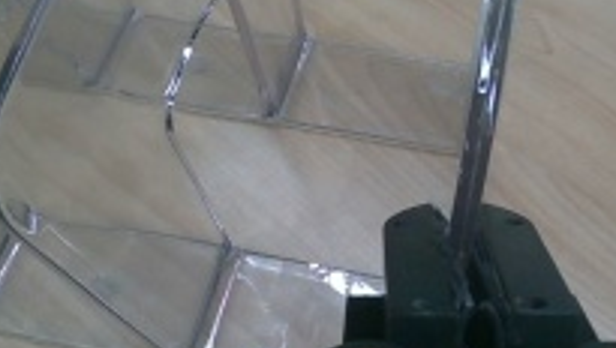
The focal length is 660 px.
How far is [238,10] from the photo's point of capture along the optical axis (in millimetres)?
294

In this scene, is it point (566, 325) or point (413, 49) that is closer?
point (566, 325)

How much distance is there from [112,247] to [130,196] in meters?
0.021

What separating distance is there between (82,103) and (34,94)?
0.022 m

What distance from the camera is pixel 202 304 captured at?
0.227 meters

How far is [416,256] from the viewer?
90mm

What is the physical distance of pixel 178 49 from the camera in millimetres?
288

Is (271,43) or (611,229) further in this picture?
(271,43)

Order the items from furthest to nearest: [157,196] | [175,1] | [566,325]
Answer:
[175,1] > [157,196] > [566,325]

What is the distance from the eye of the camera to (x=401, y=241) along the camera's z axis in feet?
0.314

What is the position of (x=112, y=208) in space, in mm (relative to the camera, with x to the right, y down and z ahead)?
(-71, 13, 252)

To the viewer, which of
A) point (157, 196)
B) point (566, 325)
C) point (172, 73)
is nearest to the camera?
point (566, 325)

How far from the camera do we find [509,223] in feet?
0.329

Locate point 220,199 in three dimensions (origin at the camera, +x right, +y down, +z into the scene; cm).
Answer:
(-3.1, 1.0, 24.7)

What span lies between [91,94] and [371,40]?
0.380 feet

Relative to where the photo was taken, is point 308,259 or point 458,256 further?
point 308,259

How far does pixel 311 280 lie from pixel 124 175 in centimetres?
8.5

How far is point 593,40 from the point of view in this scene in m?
0.262

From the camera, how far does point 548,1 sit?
0.275 meters

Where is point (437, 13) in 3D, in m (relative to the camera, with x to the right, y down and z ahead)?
(0.056, -0.068, 0.279)

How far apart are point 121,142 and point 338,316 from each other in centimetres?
11.2

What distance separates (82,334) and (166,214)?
0.050 metres

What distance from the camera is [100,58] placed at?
11.43 inches
